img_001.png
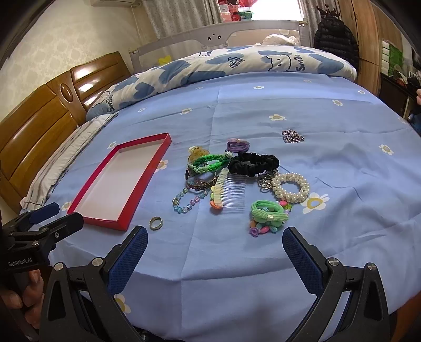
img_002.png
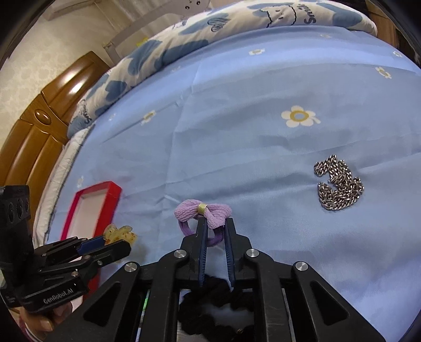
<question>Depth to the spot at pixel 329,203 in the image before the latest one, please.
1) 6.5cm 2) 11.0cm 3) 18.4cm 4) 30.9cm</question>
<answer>3</answer>
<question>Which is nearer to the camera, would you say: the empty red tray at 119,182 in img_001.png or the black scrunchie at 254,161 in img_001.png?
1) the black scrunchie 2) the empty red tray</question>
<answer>1</answer>
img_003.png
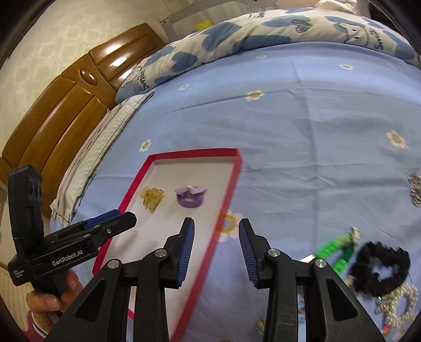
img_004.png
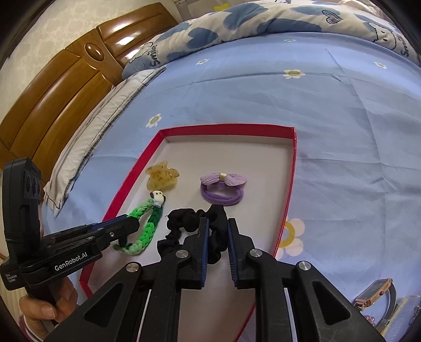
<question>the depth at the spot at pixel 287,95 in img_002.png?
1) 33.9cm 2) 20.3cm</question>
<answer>2</answer>
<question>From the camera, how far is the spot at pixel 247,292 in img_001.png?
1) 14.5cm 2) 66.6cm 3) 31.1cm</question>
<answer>1</answer>
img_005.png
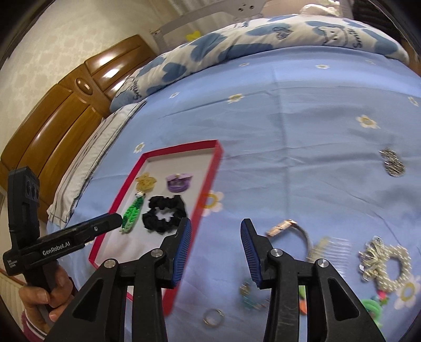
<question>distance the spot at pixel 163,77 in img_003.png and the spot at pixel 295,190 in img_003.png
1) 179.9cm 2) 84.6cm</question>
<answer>2</answer>
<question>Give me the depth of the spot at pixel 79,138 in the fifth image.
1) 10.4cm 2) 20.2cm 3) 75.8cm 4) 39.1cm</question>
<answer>3</answer>
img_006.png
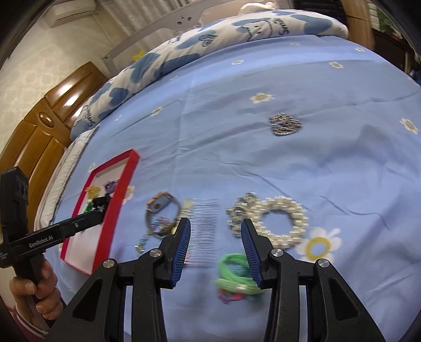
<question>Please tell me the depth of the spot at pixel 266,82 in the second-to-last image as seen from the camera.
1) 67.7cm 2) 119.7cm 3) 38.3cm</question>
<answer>3</answer>
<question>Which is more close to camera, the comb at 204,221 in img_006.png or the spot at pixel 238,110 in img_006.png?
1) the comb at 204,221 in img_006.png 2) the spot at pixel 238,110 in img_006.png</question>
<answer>1</answer>
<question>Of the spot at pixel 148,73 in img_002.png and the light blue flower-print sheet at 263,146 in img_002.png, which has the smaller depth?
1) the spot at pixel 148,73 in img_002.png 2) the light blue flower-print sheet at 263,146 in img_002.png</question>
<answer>2</answer>
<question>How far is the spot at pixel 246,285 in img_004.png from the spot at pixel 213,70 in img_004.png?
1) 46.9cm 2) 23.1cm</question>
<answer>1</answer>
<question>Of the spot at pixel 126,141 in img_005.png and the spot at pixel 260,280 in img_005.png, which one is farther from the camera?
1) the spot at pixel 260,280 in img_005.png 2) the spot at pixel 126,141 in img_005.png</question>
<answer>2</answer>
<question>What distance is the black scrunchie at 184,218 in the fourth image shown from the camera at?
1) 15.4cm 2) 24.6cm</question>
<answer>1</answer>
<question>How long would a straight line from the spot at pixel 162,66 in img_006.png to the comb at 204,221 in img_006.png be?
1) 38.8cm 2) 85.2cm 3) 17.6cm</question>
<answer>2</answer>
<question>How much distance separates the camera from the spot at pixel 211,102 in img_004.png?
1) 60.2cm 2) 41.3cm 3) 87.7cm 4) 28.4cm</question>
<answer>4</answer>
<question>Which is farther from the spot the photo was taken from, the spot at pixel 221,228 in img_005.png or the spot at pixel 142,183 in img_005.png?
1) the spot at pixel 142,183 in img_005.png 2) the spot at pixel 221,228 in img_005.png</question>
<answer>1</answer>
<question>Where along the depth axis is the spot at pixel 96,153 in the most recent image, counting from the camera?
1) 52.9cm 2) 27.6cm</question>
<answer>1</answer>
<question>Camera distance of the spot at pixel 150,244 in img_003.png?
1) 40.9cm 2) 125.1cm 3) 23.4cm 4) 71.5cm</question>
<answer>3</answer>
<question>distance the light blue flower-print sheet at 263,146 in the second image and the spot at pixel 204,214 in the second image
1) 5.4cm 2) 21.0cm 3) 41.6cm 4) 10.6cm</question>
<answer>4</answer>
